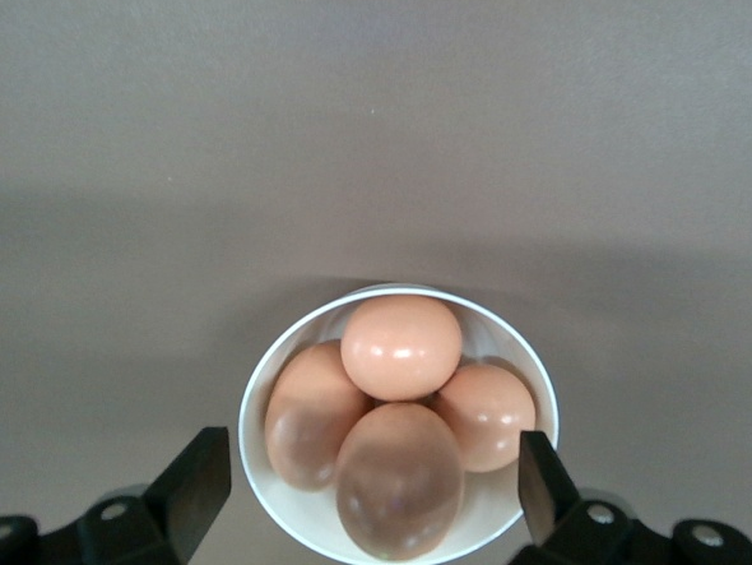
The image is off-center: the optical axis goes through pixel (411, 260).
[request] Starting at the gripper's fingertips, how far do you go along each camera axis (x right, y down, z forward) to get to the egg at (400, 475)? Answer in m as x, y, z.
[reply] (0.008, 0.008, -0.008)
